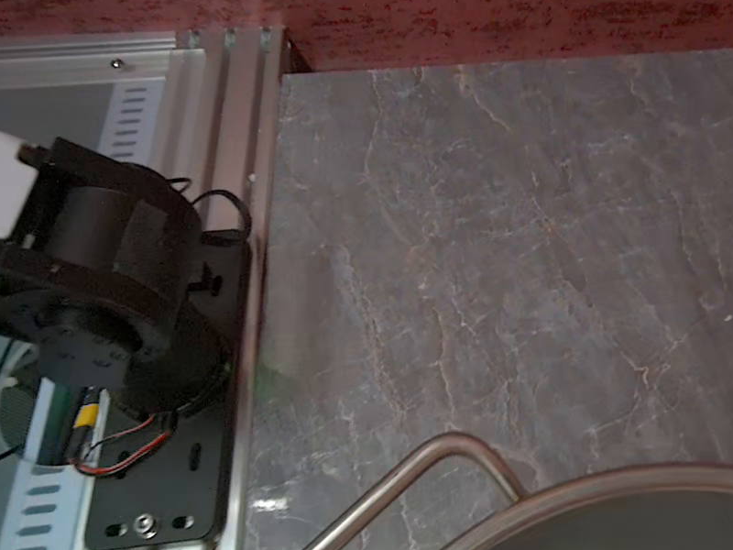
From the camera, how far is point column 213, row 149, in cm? 53.2 centimeters
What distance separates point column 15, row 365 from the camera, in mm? 450 millimeters
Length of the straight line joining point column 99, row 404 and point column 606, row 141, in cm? 38.9 centimeters
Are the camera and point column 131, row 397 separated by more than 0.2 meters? Yep
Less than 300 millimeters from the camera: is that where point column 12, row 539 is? Nope
